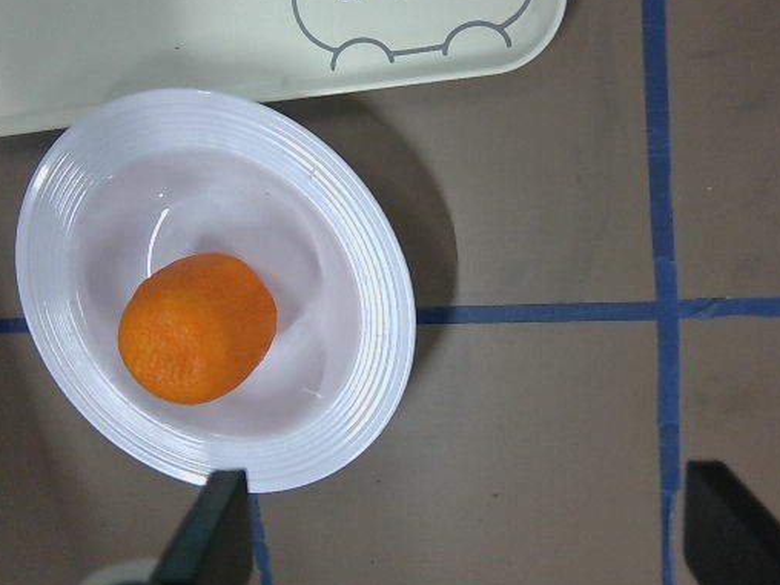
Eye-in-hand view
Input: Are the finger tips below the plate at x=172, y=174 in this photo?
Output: Yes
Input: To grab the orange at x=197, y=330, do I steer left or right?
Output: Left
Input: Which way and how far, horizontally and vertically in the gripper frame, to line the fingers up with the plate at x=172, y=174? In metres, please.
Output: 0.134 m left, then 0.060 m up
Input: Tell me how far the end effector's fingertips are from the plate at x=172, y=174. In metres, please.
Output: 0.258 m
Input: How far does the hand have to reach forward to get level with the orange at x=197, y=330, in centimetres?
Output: 17.1 cm
